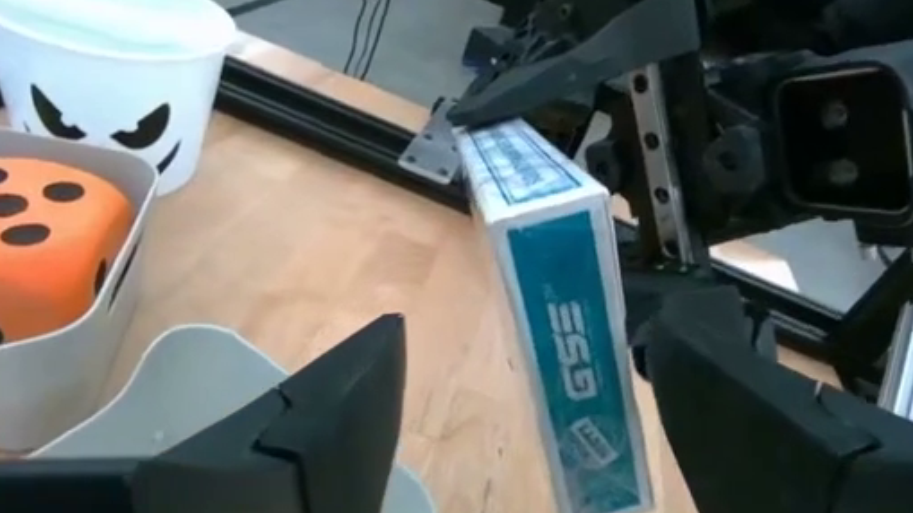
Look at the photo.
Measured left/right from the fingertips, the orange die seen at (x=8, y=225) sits 21 centimetres to the left.
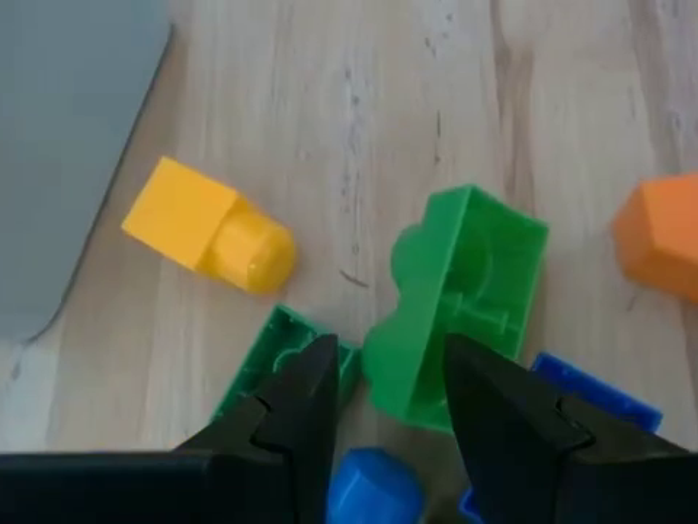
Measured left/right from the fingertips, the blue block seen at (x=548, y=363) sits 5 centimetres to the right.
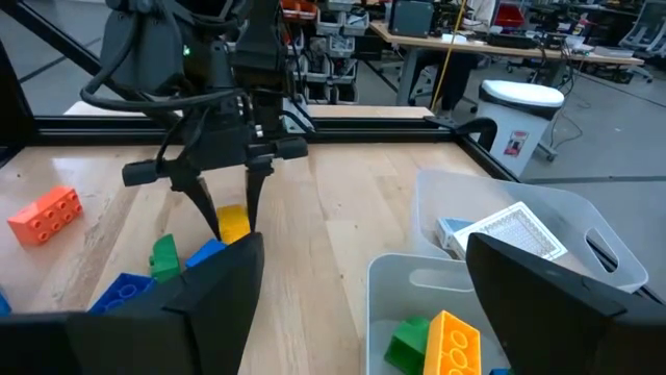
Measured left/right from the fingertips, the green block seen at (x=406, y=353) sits 4 centimetres to the right.
